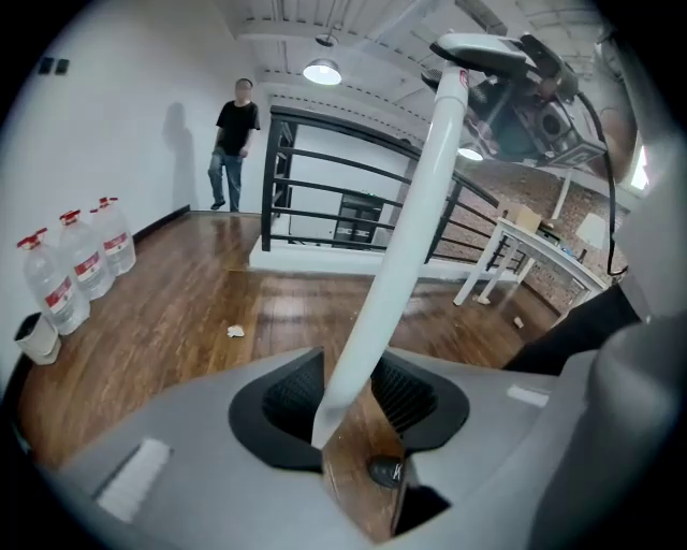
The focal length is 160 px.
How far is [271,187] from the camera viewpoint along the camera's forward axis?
2.745 ft

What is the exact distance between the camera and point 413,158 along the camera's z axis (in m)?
0.924

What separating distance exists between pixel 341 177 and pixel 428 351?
244.15 inches

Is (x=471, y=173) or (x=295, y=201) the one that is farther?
(x=295, y=201)

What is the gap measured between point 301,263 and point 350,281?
1.227 ft

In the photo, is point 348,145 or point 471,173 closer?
point 471,173

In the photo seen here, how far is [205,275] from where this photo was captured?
831mm

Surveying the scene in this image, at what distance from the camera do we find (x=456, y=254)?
13.398 ft

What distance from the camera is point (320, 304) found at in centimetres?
88.9

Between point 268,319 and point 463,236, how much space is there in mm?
4909

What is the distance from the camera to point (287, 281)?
983mm

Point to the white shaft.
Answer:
[400,263]

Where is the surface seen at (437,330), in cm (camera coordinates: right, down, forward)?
(57.7, 37.5, 90.4)

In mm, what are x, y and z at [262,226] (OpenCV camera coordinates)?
(-524, -282, 941)

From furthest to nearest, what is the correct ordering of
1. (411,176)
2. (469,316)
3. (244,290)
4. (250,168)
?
(411,176)
(250,168)
(469,316)
(244,290)

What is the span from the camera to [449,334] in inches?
35.01

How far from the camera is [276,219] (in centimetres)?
163.4

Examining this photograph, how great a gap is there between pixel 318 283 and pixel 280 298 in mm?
276
